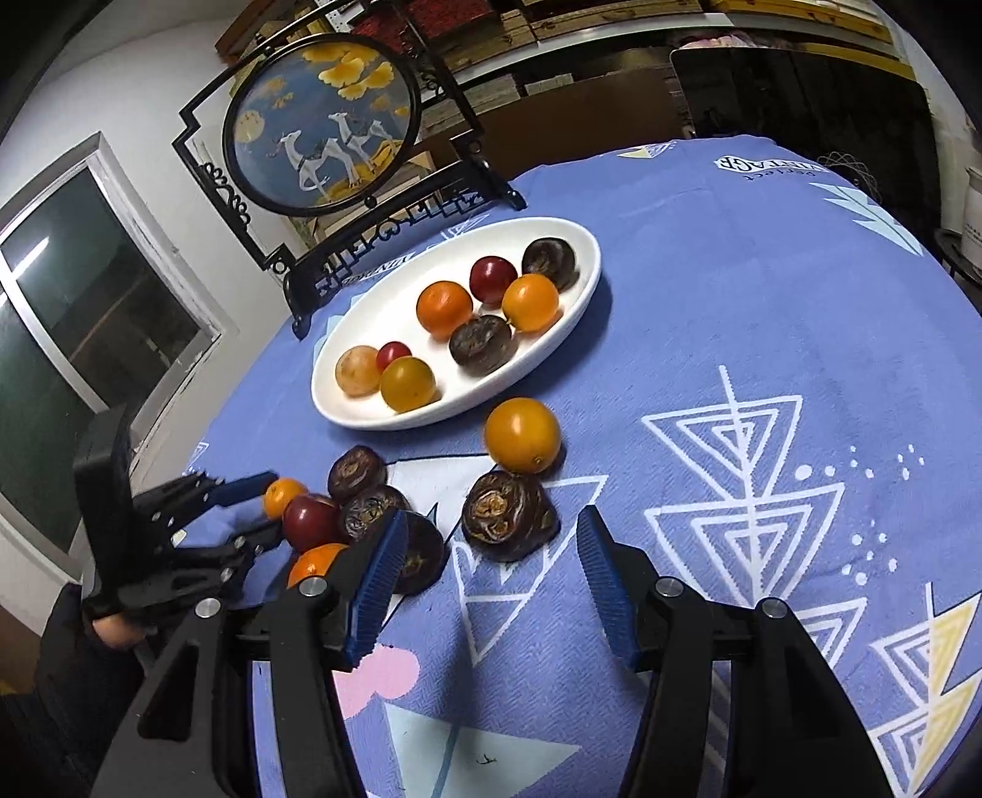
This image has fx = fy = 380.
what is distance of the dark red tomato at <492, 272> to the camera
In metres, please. I'd say 0.268 metres.
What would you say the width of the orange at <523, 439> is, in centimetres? Close to 3.6 centimetres.
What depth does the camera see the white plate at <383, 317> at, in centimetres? Close to 36.6 centimetres.
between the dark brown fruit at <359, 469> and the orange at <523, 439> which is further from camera Probably the dark brown fruit.
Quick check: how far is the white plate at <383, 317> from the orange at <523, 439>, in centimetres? Just about 26.0 centimetres.
